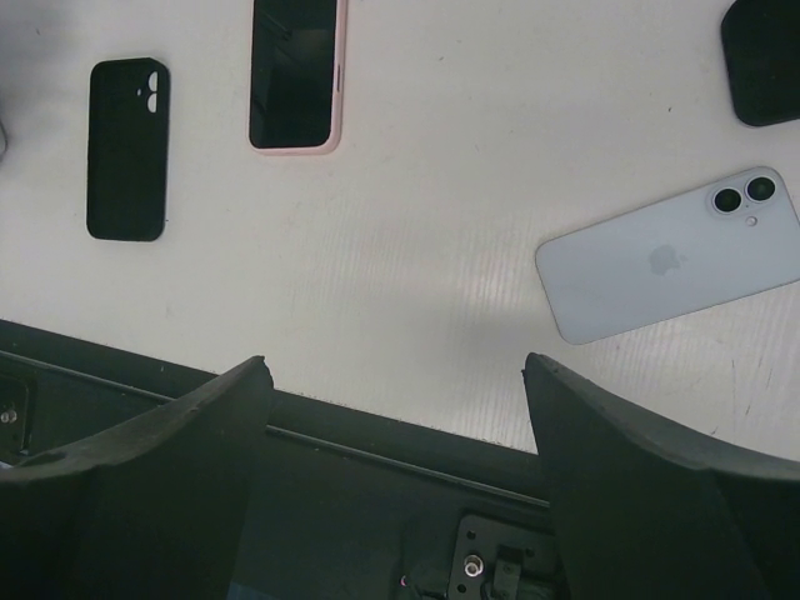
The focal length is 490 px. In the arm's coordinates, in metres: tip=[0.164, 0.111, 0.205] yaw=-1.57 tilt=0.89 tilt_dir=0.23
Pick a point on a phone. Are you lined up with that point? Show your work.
Phone: at (715, 244)
Spot straight below the gripper: (478, 326)
Gap right in the image ≈ 0.144 m
Gap up in the image ≈ 0.051 m
Image right, in the arm's axes = (cos(yaw), sin(yaw)) = (cos(-1.57), sin(-1.57)) = (0.001, -1.000)
Image up, in the arm's axes = (-sin(yaw), cos(yaw)) = (1.000, 0.001)
Move = gap right · image right + gap up · image up = 0.144 · (0.001, -1.000) + 0.051 · (1.000, 0.001) = (0.051, -0.144) m
Goal = tip + move = (0.164, 0.111) + (0.051, -0.144) = (0.215, -0.033) m
Distance to move = √(0.051² + (-0.144)²) = 0.153 m
Lined up (within 0.02 m)? 0.153 ≥ 0.02, so no
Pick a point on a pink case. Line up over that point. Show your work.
Pink case: at (329, 146)
Spot straight below the gripper: (478, 326)
Gap right in the image ≈ -0.108 m
Gap up in the image ≈ 0.132 m
Image right, in the arm's axes = (cos(yaw), sin(yaw)) = (cos(-1.57), sin(-1.57)) = (0.001, -1.000)
Image up, in the arm's axes = (-sin(yaw), cos(yaw)) = (1.000, 0.001)
Move = gap right · image right + gap up · image up = -0.108 · (0.001, -1.000) + 0.132 · (1.000, 0.001) = (0.132, 0.108) m
Goal = tip + move = (0.164, 0.111) + (0.132, 0.108) = (0.296, 0.219) m
Distance to move = √(0.132² + 0.108²) = 0.171 m
Lined up already (within 0.02 m)? 0.171 ≥ 0.02, so no
